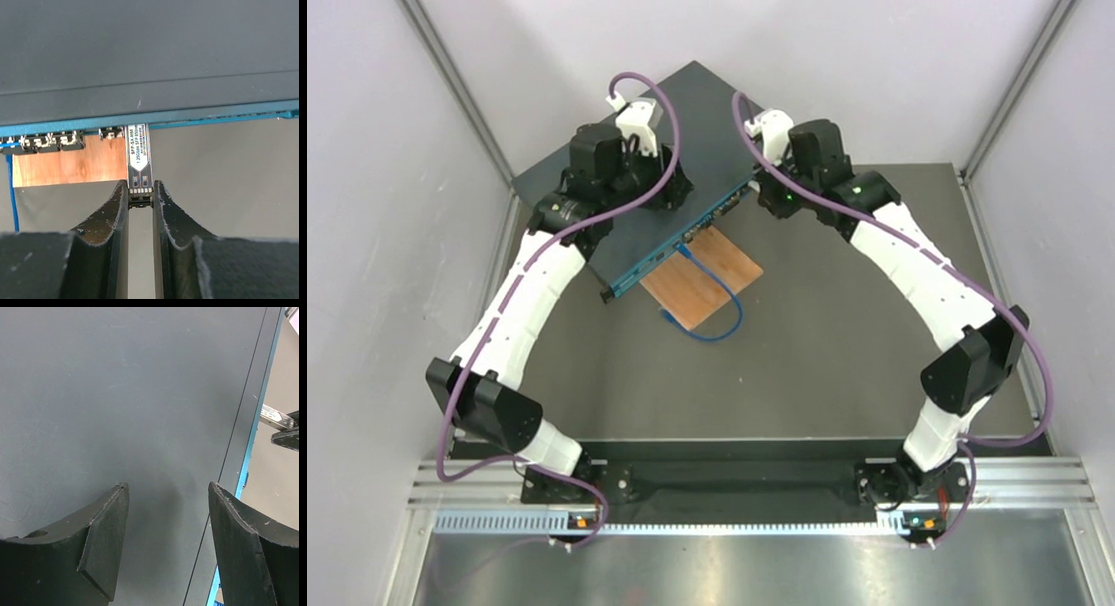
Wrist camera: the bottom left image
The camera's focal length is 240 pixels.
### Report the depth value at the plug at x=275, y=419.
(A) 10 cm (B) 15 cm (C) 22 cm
(C)

